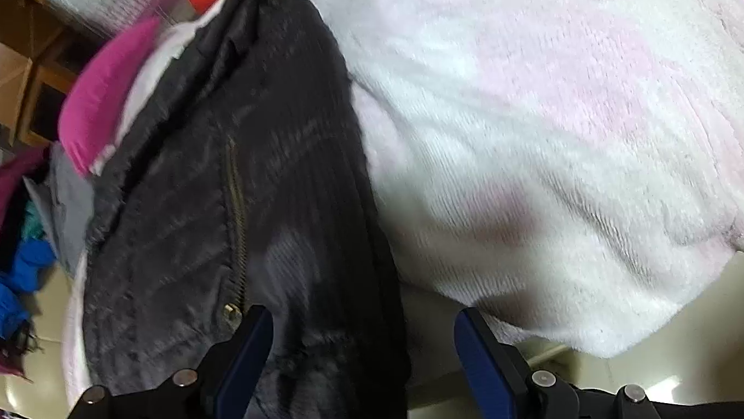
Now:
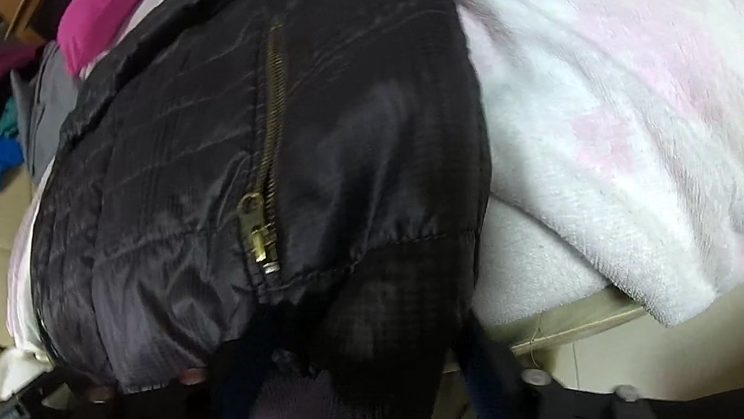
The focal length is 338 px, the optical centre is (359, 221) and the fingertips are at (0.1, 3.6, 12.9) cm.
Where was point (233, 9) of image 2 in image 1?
[197, 121]
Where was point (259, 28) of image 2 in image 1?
[218, 146]
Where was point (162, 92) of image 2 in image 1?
[160, 208]
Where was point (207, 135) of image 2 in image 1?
[198, 252]
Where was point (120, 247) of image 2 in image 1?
[155, 347]
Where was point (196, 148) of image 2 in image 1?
[192, 265]
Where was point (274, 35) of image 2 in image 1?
[229, 154]
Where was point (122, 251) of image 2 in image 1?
[157, 350]
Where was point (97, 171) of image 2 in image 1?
[125, 279]
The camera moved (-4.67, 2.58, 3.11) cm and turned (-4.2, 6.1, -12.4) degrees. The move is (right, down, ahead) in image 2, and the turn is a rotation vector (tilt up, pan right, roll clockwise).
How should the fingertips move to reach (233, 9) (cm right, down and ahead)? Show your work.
Same point in image 1: (197, 121)
Lens distortion: too large to triangulate
Depth by eye ≈ 20.5 cm
Right of the camera ≈ -9.5 cm
Down from the camera ≈ -16.0 cm
Offset = (right, down, depth) - fingertips = (-9.5, -16.0, 20.5) - (0.1, 3.6, 12.9) = (-9.6, -19.6, 7.6) cm
Would closing now pinch that exact spot? no
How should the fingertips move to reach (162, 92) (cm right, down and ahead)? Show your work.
Same point in image 1: (160, 208)
Lens distortion: too large to triangulate
Depth by eye ≈ 19.8 cm
Right of the camera ≈ -14.0 cm
Down from the camera ≈ -9.2 cm
Offset = (right, down, depth) - fingertips = (-14.0, -9.2, 19.8) - (0.1, 3.6, 12.9) = (-14.1, -12.8, 6.9) cm
Would closing now pinch that exact spot? no
